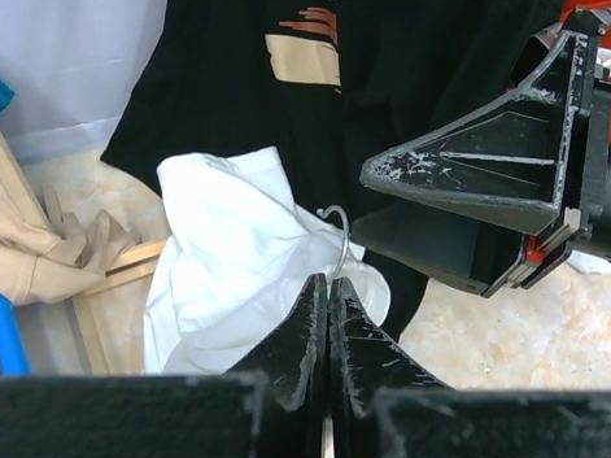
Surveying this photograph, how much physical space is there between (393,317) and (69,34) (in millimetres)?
476

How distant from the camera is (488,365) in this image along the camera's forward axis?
0.538 metres

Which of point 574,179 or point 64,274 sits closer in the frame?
point 574,179

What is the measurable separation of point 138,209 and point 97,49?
0.629ft

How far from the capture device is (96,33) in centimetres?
58.1

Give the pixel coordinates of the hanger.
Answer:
(347, 238)

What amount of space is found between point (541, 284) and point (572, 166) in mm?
436

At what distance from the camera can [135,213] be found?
1.973 feet

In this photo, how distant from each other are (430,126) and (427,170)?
219 millimetres

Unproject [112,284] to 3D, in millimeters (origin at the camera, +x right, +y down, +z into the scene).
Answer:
(-202, 58, 539)

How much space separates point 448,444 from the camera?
0.031 m

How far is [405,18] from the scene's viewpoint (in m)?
0.374

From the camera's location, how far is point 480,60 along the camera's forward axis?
344mm

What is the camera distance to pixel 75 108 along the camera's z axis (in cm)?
64.6

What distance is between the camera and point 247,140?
1.886ft

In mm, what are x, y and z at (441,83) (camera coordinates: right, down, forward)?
(108, -115, 394)

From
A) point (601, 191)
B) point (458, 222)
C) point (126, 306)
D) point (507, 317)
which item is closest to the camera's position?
point (601, 191)

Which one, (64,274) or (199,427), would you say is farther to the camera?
(64,274)
